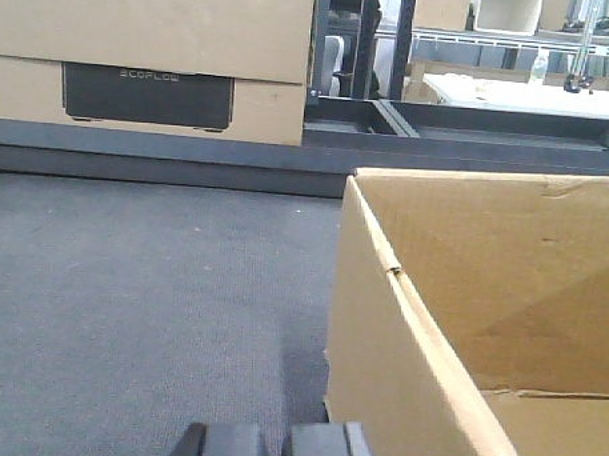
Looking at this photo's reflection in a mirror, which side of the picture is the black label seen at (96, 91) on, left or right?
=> right
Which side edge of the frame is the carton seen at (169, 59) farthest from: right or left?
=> right
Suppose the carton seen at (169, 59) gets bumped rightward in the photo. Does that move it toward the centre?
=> yes
